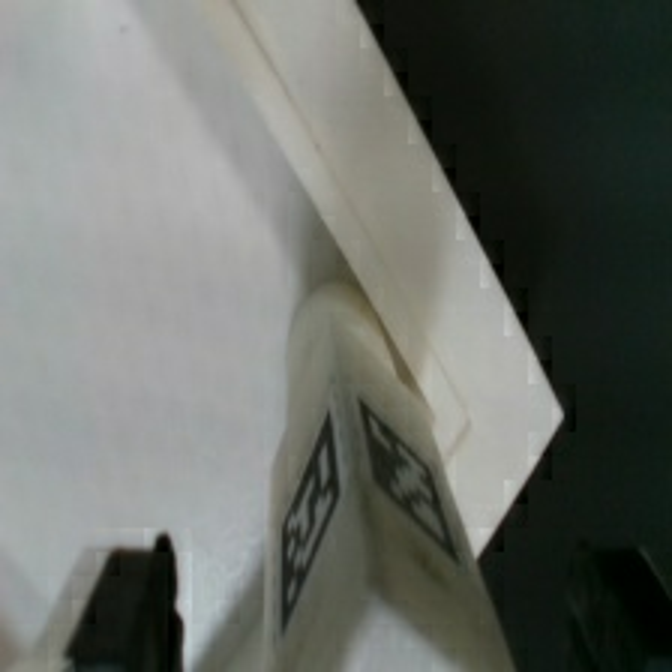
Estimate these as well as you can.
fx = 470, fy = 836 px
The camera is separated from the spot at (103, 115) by 5.3 inches.
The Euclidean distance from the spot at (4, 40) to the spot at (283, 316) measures 3.5 inches.
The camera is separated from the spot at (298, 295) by 5.9 inches.
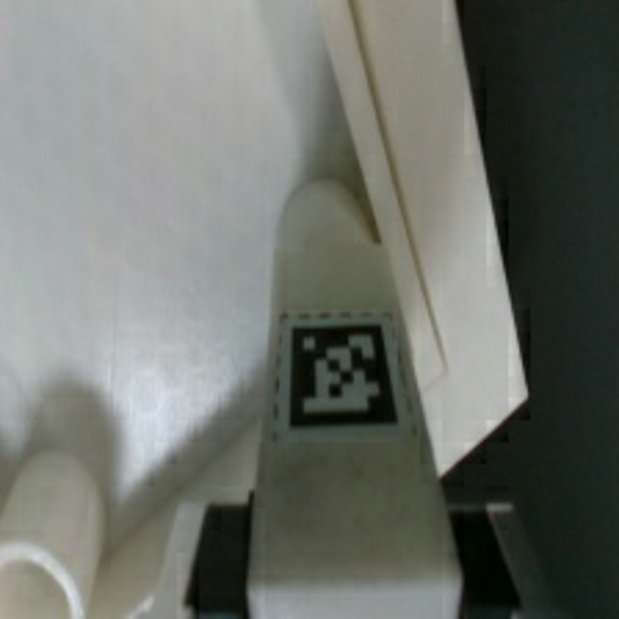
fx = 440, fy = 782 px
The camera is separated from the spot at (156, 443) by 6.2 inches.
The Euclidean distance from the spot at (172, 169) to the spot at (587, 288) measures 5.7 inches.
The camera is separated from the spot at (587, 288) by 6.3 inches.
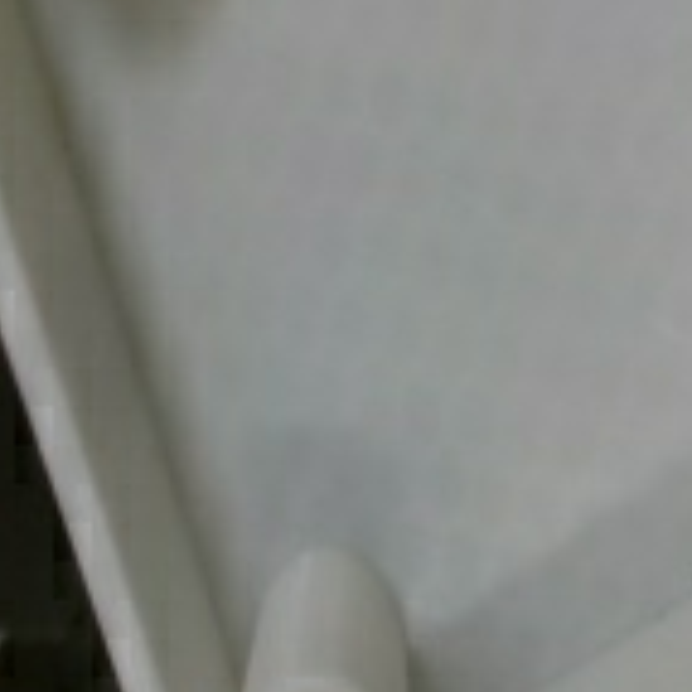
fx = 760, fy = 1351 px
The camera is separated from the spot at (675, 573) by 6.1 inches.
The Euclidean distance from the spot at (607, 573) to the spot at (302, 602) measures 2.5 inches.
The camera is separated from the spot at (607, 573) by 6.2 inches.
